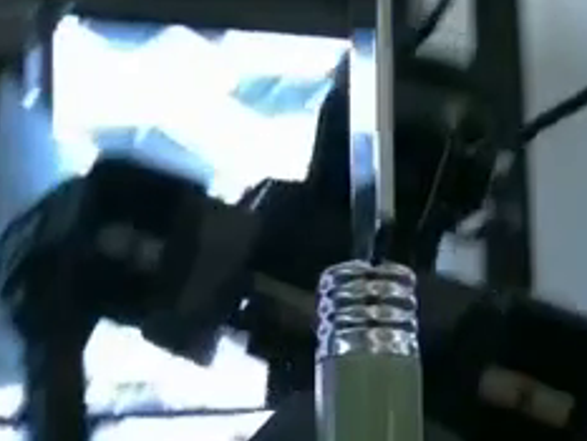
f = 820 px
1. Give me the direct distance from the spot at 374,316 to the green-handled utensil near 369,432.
It comes to 0.5 in.
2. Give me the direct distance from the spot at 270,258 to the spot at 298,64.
It comes to 121.7 in.
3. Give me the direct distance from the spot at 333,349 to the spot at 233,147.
It comes to 125.4 in.
